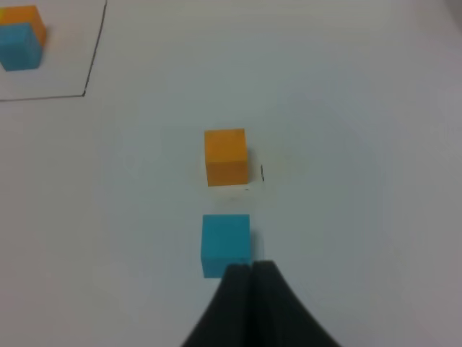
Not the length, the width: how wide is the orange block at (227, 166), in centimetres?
3.9 centimetres
